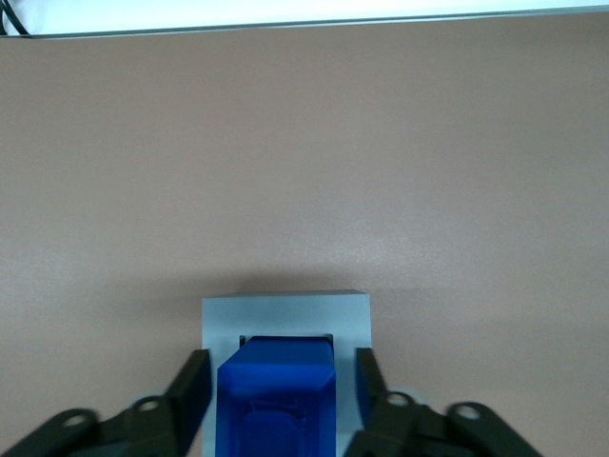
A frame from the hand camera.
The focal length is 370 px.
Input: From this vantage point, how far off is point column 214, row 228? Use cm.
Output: 28.5
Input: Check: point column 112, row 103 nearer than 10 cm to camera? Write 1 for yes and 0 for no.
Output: 0
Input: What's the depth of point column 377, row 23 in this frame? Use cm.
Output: 30.1
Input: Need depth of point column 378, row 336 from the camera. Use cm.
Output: 27.1
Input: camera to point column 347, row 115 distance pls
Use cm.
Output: 29.3
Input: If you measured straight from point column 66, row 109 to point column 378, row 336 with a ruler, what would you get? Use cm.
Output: 30.9
